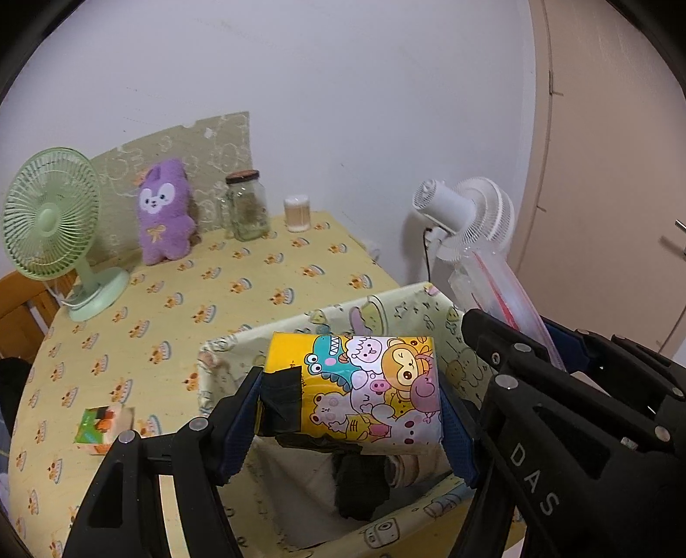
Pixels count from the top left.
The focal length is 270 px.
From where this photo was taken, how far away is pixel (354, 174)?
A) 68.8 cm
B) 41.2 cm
A) 68.8 cm
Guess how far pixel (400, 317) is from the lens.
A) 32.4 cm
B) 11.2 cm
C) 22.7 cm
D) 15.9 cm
C) 22.7 cm
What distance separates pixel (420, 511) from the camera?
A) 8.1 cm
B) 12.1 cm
A) 8.1 cm
